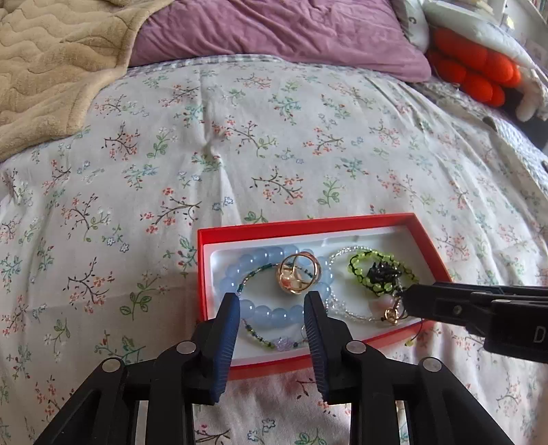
Is the small gold charm at (391, 315) or is the purple pillow at (274, 31) the farther one from the camera?

the purple pillow

What's nearer the camera in this picture, the point at (419, 278) or the point at (268, 212)?

the point at (419, 278)

Estimate how far from the lens the red box at (308, 224) is. In cm, please.

18.0 centimeters

how far between the point at (419, 278) and the red box at (308, 224)
In cm, please.

10.4 centimeters

Looking at this photo, what's the depth of the point at (101, 80)? In cm, please.

29.4 centimeters

I need to know which is nearer the camera, the point at (226, 37) or the point at (460, 360).

the point at (460, 360)

Which sits closer to the camera, the point at (75, 211) or the point at (418, 330), in this frame?

the point at (418, 330)

Based on this photo, what's the distance between the purple pillow at (274, 31) and the point at (418, 330)? In cm, please.

58.5 centimeters

